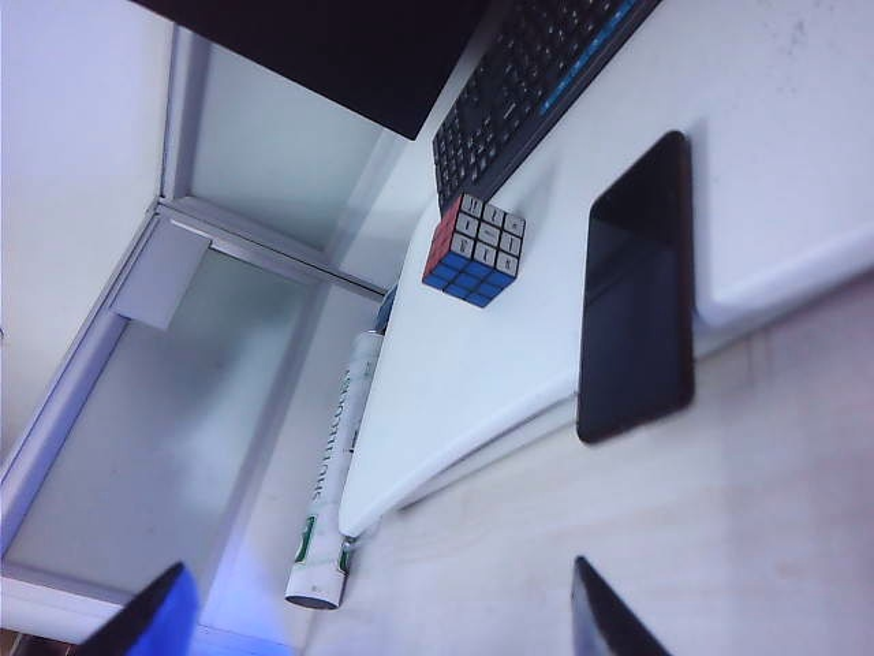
**Question:** how much to nudge the hand left or right for the cube
Give it in centimetres. Use a full sentence.
**Answer:** The left-right offset of the cube with respect to the end effector is 2.2 centimeters right.

**Question:** How far in front of the end effector tip, along its axis, is the cube? Give it in centimetres. Use a full sentence.
**Answer:** Measured along the approach axis, the fingertips are short of the cube by 35.9 centimeters.

